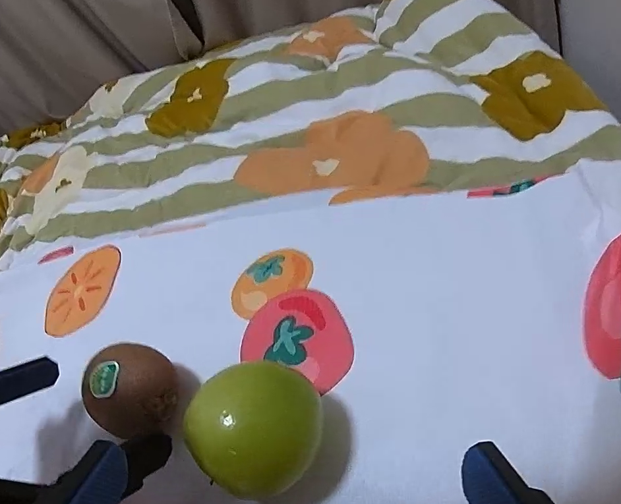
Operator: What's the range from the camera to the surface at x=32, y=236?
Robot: 81.8 cm
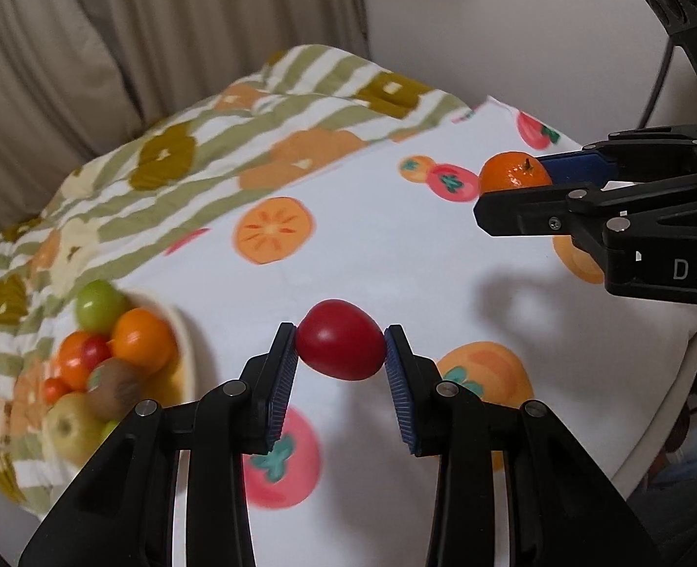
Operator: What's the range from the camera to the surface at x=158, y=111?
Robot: 86.4 cm
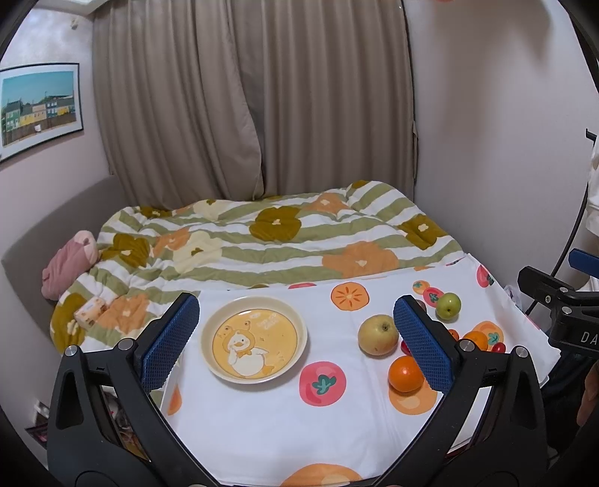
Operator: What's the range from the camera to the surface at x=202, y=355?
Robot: 32.6 cm
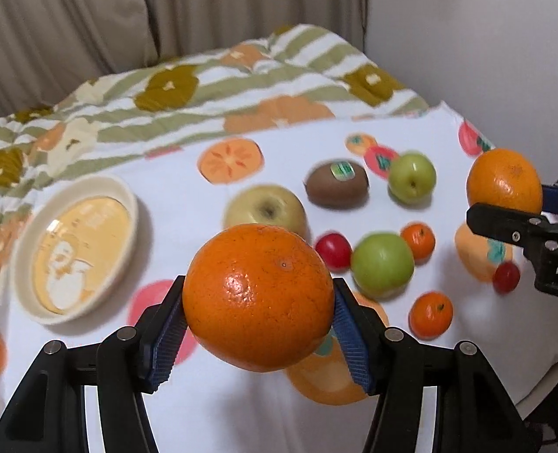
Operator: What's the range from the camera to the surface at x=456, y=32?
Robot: 56.4 cm
